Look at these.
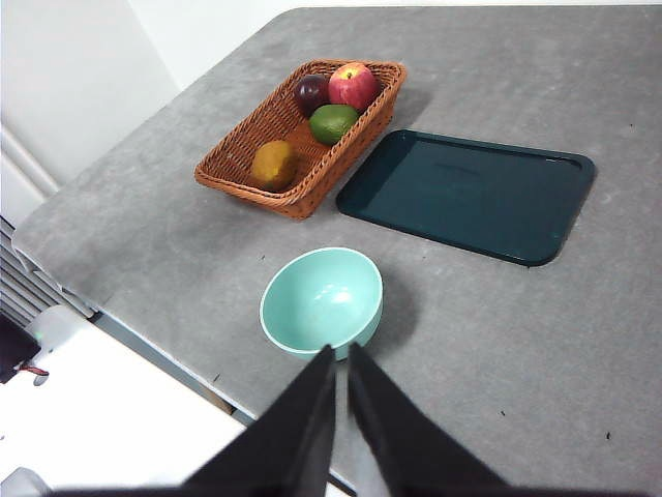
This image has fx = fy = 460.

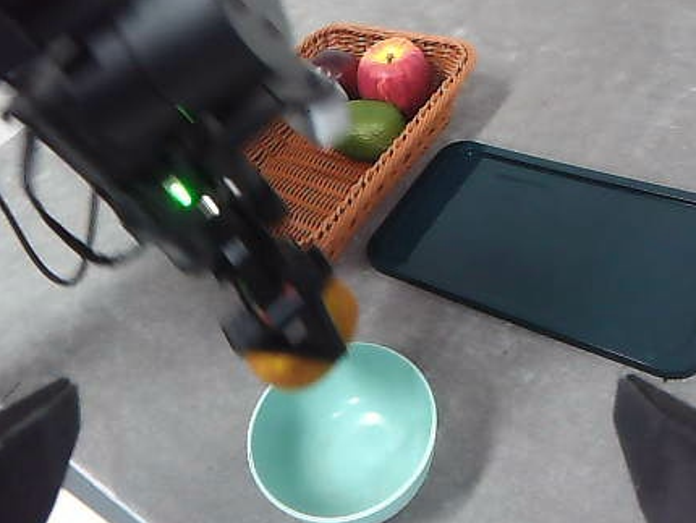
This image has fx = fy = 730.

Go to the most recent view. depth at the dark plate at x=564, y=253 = 56.3 centimeters
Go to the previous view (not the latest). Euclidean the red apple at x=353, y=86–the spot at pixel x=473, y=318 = 36.1 centimeters
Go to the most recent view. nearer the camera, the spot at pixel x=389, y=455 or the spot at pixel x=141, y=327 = the spot at pixel x=389, y=455
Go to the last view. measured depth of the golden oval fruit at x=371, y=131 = 63.6 centimeters
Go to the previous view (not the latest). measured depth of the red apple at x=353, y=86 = 63.3 centimeters
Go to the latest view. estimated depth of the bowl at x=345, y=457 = 49.4 centimeters
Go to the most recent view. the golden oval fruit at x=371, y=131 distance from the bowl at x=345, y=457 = 28.3 centimeters
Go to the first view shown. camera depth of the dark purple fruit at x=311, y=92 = 67.6 centimeters
